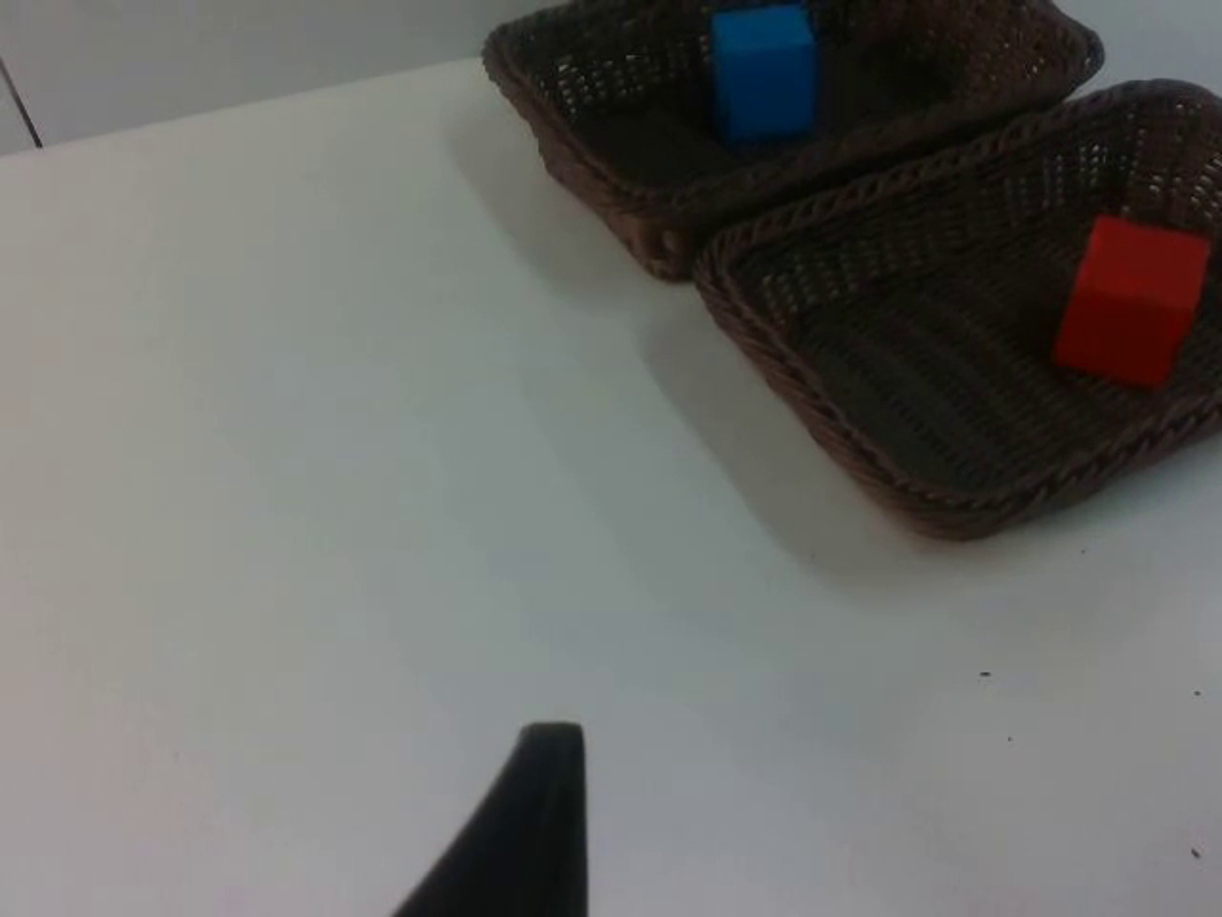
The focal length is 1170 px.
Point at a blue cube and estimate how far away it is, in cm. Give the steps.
Position in the image: (764, 71)
Edge pixels: (715, 78), (816, 70)
Size in pixels = sqrt((816 - 715)^2 + (78 - 70)^2) = 101 px
True size: about 5.3 cm
Depth = focal length * true size / size in pixels = 1170 * 5.3 / 101 = 61.4 cm
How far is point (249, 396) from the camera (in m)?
0.560
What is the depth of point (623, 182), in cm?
53.8
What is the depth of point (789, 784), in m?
0.425
